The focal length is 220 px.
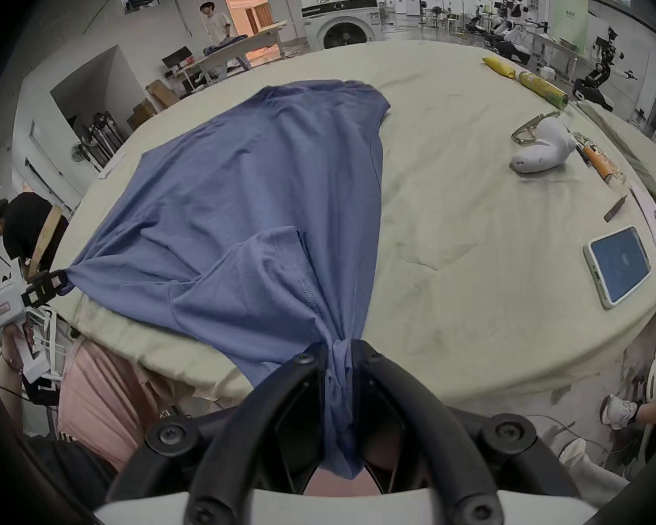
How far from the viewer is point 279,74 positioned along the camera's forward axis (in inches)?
20.94

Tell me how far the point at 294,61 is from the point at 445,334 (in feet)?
3.119

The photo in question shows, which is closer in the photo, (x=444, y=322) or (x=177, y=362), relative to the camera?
(x=444, y=322)

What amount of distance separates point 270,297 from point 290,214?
129 mm

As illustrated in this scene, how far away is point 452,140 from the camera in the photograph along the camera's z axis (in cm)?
23.4

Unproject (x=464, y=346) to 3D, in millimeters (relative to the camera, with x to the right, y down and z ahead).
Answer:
(101, 65, 141)

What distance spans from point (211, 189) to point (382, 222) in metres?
0.249

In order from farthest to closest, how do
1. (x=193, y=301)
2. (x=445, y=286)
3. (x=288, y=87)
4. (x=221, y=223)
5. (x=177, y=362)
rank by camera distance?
1. (x=288, y=87)
2. (x=221, y=223)
3. (x=177, y=362)
4. (x=445, y=286)
5. (x=193, y=301)

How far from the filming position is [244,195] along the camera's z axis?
0.261m

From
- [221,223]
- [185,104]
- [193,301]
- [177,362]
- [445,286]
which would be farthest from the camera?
[185,104]

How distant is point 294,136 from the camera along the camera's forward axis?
0.278 m

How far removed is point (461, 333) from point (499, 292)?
49 mm

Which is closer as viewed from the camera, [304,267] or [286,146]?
[304,267]

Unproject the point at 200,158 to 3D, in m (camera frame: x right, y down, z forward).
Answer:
(-0.241, -0.187, 0.345)

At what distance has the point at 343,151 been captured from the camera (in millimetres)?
243

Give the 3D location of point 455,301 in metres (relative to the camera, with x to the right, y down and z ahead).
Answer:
(0.101, 0.033, 0.157)

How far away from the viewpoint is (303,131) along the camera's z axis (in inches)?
11.15

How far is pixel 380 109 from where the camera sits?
0.278 metres

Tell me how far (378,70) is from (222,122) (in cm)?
38.6

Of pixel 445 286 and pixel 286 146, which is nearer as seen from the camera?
pixel 445 286

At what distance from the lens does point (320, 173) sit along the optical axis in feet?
0.776

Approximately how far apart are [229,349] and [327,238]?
120 millimetres

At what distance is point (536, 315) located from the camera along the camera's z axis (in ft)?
0.423
